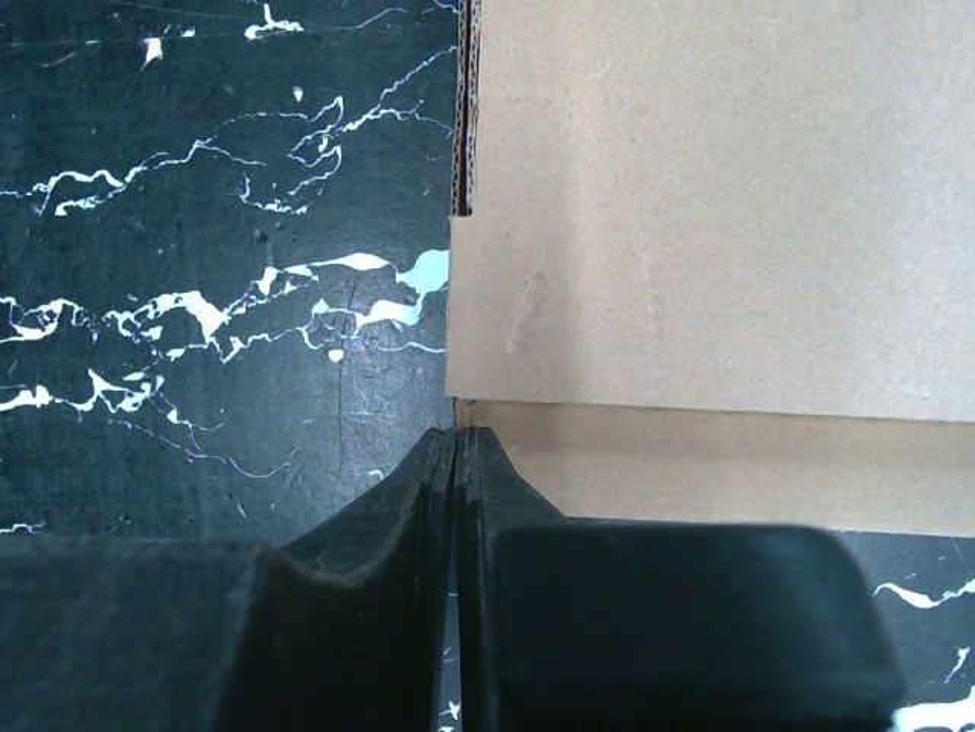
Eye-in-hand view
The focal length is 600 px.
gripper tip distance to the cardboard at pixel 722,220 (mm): 79
